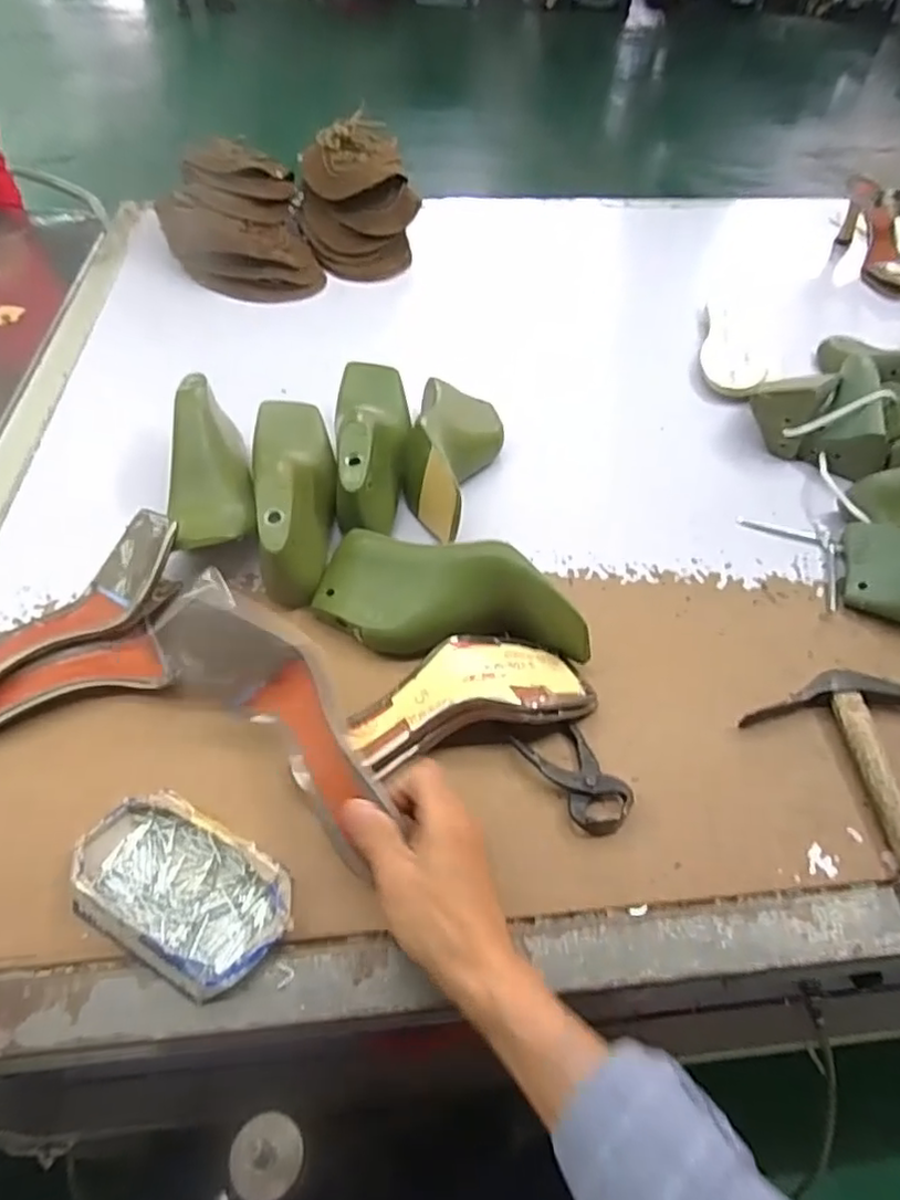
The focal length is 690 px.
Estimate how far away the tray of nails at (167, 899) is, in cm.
41.4
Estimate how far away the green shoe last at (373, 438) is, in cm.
66.2
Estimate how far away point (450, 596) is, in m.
0.498
